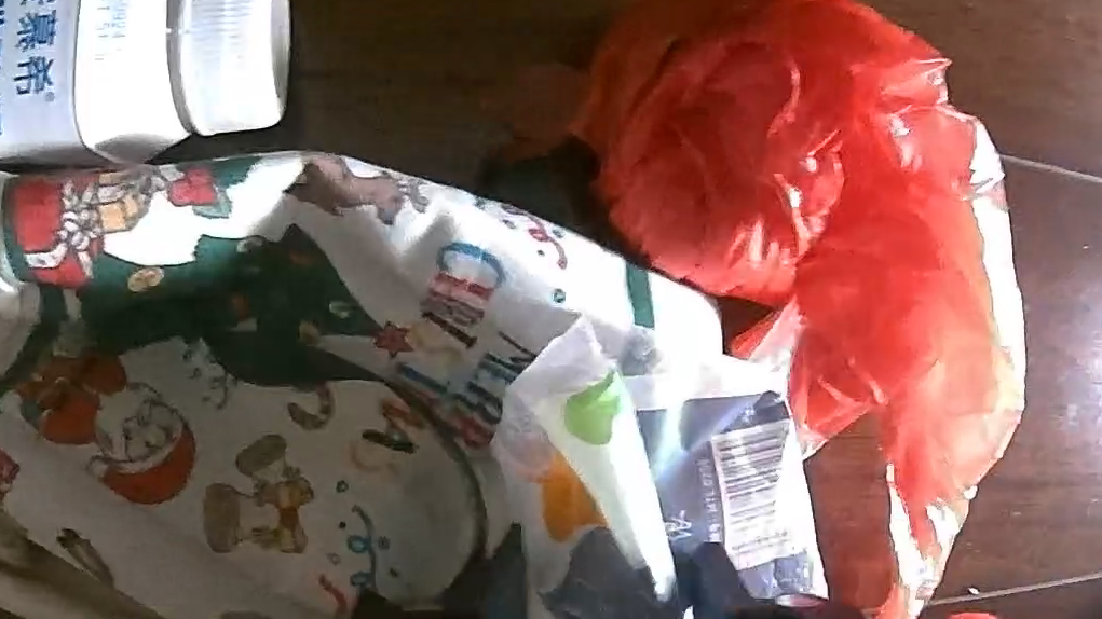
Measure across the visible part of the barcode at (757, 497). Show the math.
Real size ≈ 3.0 cm
Opposite edges: (749, 427), (766, 562)
Apparent size = √((766 - 749)² + (562 - 427)²) = 136 px
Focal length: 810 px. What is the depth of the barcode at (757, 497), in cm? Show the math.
Distance from the camera = focal length · real size / apparent size = 810 · 3.0 / 136 = 17.9 cm
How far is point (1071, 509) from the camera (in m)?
0.263
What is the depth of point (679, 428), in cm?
16.3
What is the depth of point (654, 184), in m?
0.176
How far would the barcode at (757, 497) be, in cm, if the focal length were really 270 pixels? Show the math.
Distance from the camera = focal length · real size / apparent size = 270 · 3.0 / 136 = 6.0 cm
